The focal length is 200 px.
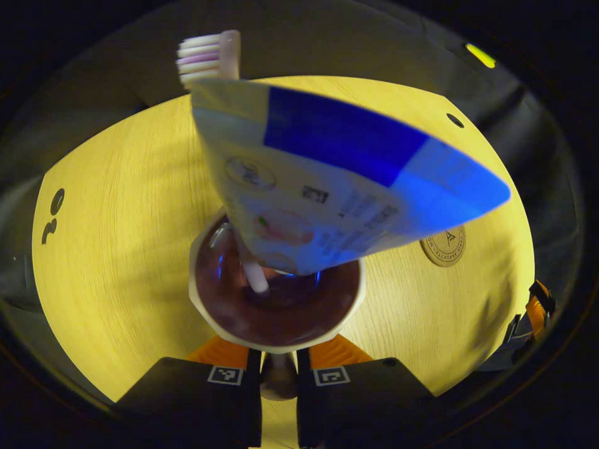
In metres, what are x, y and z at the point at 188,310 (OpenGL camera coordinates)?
(-0.107, -0.096, -0.156)

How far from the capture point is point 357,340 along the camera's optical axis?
16.7cm

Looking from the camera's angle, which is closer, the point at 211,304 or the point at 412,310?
the point at 211,304

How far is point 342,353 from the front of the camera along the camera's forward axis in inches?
2.96

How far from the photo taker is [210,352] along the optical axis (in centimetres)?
7.1

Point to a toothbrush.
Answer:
(210,58)

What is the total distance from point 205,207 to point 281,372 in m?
0.178

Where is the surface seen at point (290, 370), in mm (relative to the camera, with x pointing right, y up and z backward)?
(-2, -78, -71)

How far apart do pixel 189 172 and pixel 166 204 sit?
0.050 m

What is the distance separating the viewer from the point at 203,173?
198mm

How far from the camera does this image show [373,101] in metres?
0.269

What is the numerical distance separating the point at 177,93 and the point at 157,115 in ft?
0.172

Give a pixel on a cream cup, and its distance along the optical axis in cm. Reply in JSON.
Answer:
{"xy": [207, 312], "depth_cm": 7.2}

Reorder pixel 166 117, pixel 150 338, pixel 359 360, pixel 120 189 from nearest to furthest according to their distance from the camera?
pixel 359 360 < pixel 150 338 < pixel 120 189 < pixel 166 117

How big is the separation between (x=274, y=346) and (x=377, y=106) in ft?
1.230

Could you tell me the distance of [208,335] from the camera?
0.497 ft

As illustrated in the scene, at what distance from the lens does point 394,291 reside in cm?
18.7

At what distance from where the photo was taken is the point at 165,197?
18.4 centimetres

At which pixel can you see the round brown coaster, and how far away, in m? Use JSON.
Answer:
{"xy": [444, 245], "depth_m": 0.210}

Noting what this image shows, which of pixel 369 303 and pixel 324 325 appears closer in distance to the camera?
pixel 324 325
